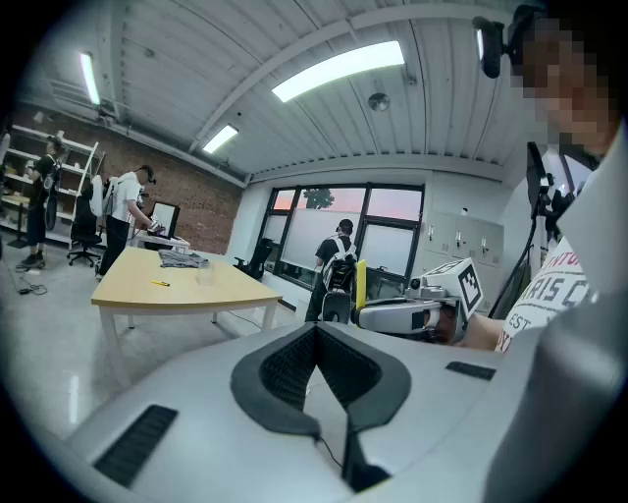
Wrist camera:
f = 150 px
- Could you estimate how far the table at <221, 292> is from the camera?
- The distance from the camera to the table at <221, 292> is 2.5 ft.
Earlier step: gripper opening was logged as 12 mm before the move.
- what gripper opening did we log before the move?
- The logged gripper opening was 12 mm.
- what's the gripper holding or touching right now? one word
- Nothing
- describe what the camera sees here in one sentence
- A room with a light wooden table, a brick wall, windows and several people, some wearing backpacks and headgear, seen past a grey and black gripper.
- I'd like to know the distance between the table at <221, 292> and the point at <359, 283>.
- As the crow flies, the table at <221, 292> to the point at <359, 283> is 2.9 ft.
